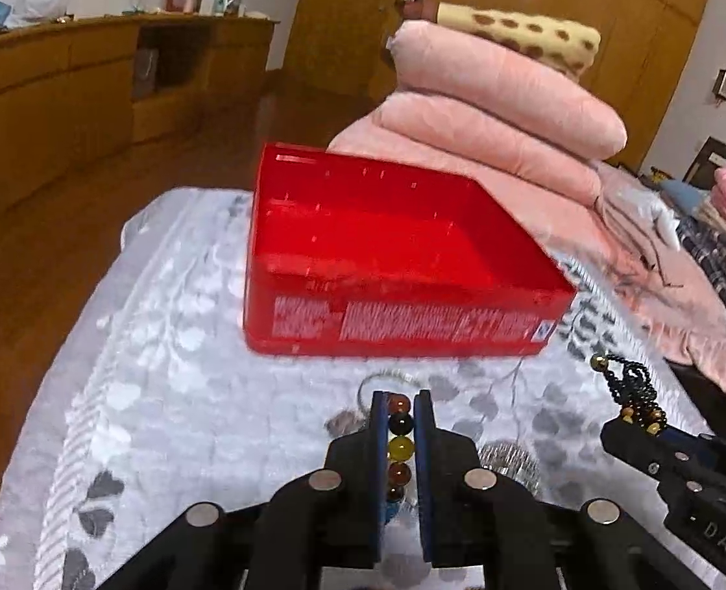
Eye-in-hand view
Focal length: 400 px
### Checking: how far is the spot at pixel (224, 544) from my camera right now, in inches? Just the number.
2.5

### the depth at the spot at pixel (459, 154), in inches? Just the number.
36.9

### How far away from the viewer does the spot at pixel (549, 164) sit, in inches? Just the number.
35.3

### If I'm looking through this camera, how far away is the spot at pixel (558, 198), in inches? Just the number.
36.4

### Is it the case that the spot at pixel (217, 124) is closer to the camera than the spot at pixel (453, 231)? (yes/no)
No

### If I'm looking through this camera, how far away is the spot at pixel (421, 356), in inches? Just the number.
11.1

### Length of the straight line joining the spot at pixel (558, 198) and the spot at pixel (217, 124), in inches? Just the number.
73.4

